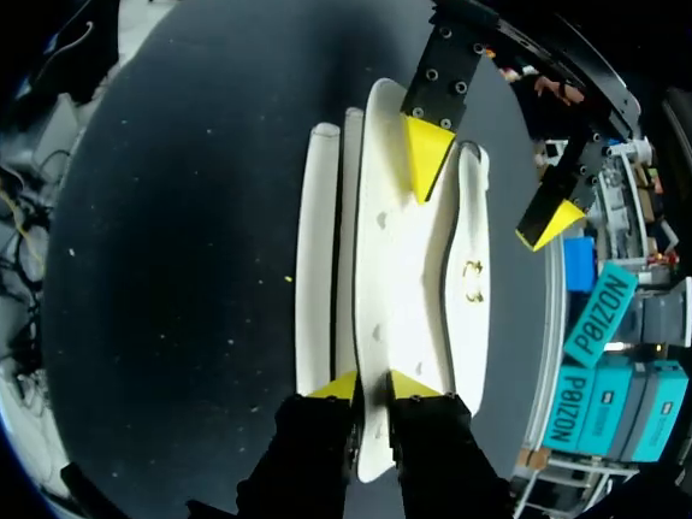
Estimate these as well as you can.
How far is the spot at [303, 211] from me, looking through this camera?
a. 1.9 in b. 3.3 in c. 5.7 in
c
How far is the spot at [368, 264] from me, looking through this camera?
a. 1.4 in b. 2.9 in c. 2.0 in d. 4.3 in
d
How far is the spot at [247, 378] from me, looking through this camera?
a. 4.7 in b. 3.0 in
a
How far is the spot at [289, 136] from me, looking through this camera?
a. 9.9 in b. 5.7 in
b
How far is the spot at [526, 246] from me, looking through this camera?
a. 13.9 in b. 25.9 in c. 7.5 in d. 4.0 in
a
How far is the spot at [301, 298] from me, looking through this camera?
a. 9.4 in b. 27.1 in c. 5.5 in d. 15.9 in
c
